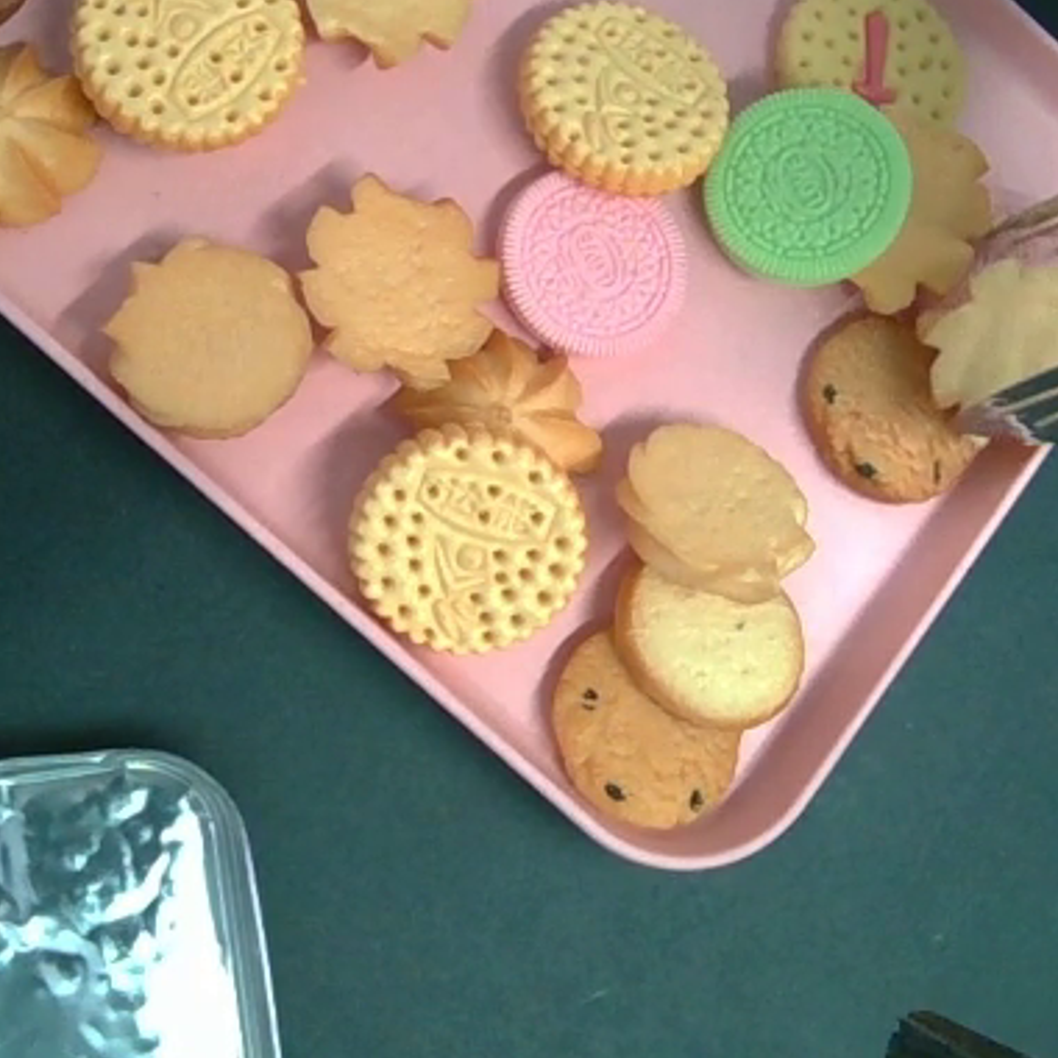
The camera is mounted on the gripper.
If a line-scan sensor read this frame column by column starting from the right edge, which would it capture first, the orange cookie near (396, 282) or the pale pink cookie near (591, 249)?

the pale pink cookie

If a cover slid in from the right edge of the image, would the pale pink cookie near (591, 249) be hidden after or before the orange cookie near (396, 282)?

before

